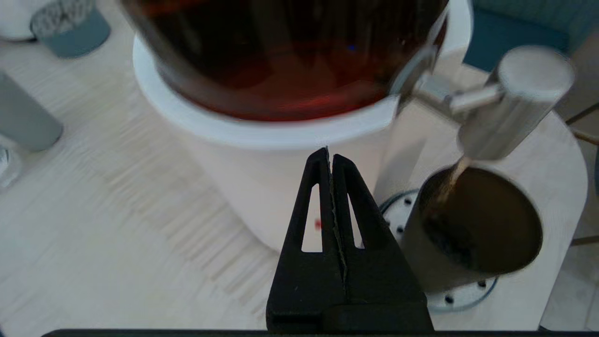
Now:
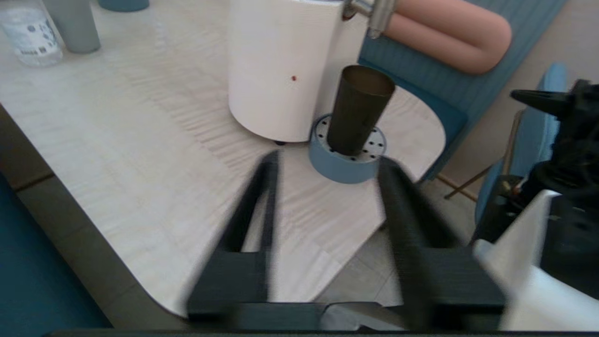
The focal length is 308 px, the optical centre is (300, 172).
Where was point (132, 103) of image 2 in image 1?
[114, 225]
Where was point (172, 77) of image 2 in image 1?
[157, 159]
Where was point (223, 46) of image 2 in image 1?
hidden
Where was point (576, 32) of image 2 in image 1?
out of view
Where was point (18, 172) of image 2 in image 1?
hidden
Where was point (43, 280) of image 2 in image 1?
out of view
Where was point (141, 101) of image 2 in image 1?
[125, 217]
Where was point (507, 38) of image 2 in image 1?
out of view
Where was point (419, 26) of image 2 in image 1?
out of view
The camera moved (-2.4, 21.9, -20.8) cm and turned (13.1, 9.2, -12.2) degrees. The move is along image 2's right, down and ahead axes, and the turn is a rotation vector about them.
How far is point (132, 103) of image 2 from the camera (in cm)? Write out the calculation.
Same point in image 1: (114, 225)
Lens distortion: small
Without the rotation = (114, 225) rotated by (-13.1, -9.2, 12.2) degrees = (8, 258)
Parallax in y = 258 - 103 = 155 px
Pixels from centre = 258 - 172 = 86 px
Depth = (focal length * move down - pixels from centre * move ahead) / parallax = (308 * 21.9 - 86 * (-20.8)) / 155 = (6745.2 - (-1788.8)) / 155 = 8534 / 155 = 55.1 cm
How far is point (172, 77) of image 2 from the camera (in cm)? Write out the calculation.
Same point in image 1: (157, 159)
Lens distortion: small
Without the rotation = (157, 159) rotated by (-13.1, -9.2, 12.2) degrees = (90, 193)
Parallax in y = 193 - 77 = 116 px
Pixels from centre = 193 - 172 = 21 px
Depth = (focal length * move down - pixels from centre * move ahead) / parallax = (308 * 21.9 - 21 * (-20.8)) / 116 = (6745.2 - (-436.8)) / 116 = 7182 / 116 = 61.9 cm
